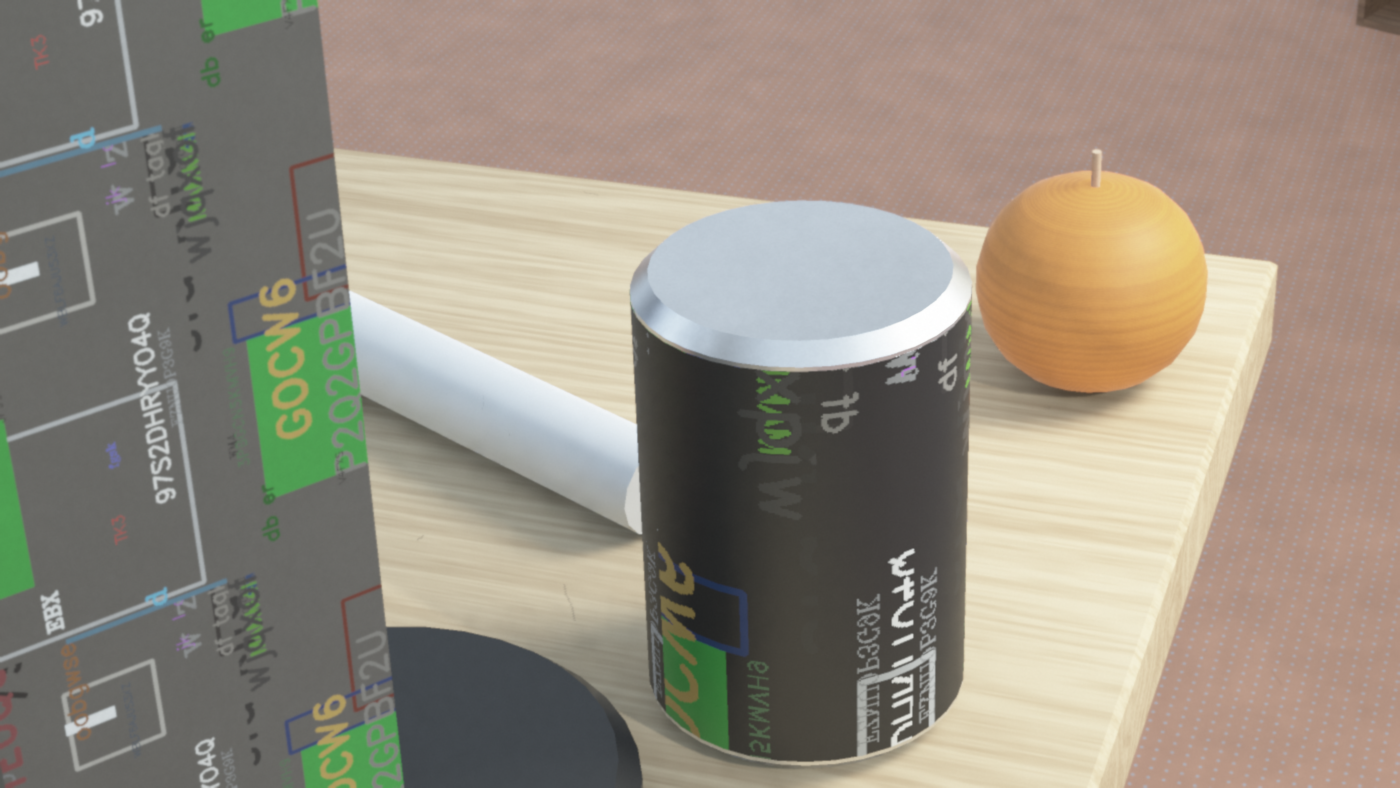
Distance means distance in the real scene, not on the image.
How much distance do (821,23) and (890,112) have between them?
8.78 inches

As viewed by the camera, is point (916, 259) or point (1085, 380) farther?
point (1085, 380)

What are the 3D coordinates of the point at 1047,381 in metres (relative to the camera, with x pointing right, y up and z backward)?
(0.095, 0.003, -0.732)

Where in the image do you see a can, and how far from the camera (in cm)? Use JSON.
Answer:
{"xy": [803, 479], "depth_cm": 55.8}

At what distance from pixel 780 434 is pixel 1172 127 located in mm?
1858

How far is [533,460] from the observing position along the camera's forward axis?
69.4 centimetres

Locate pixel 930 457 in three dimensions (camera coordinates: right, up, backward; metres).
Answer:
(0.049, -0.014, -0.569)

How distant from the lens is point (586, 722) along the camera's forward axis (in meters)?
0.589

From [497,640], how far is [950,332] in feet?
0.442

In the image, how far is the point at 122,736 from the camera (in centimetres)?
33.5

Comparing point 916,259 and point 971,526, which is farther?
point 971,526

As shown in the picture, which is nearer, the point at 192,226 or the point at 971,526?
the point at 192,226

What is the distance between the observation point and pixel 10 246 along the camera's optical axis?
0.298 m

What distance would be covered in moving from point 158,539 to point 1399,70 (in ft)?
7.398

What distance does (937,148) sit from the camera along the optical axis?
2.328 metres

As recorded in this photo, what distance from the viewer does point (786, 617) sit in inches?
22.68

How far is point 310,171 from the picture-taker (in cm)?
31.8

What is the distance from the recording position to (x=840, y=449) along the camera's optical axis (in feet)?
1.822
